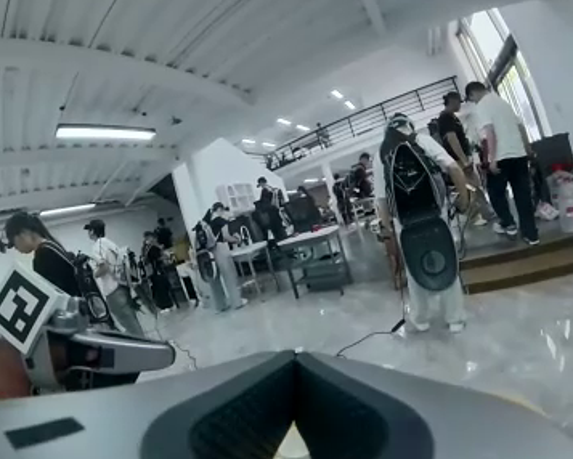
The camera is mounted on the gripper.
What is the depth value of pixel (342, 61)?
I'd estimate 247.4 centimeters.
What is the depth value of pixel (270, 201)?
I'd estimate 397.7 centimeters.
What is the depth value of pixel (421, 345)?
I'd estimate 145.0 centimeters.
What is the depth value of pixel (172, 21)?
I'd estimate 156.8 centimeters.
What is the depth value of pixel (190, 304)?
I'd estimate 405.7 centimeters.
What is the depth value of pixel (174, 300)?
I'd estimate 437.5 centimeters.
